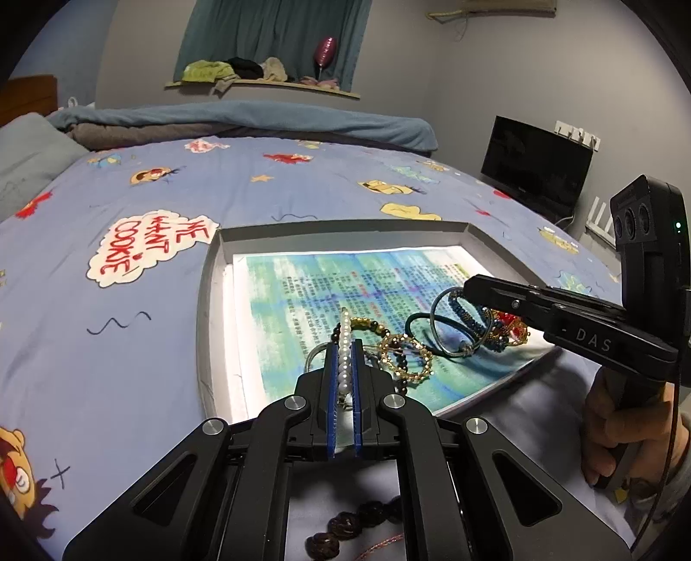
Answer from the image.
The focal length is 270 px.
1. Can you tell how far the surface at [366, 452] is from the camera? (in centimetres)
Its depth is about 6.7cm.
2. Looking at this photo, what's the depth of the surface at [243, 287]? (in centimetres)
20.0cm.
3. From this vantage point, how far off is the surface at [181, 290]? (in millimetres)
Close to 182mm.
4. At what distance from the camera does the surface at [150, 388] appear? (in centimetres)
11.5cm from the camera.
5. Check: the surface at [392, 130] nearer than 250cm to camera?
Yes.
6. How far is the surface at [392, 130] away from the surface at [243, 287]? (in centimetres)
112.8cm or so.
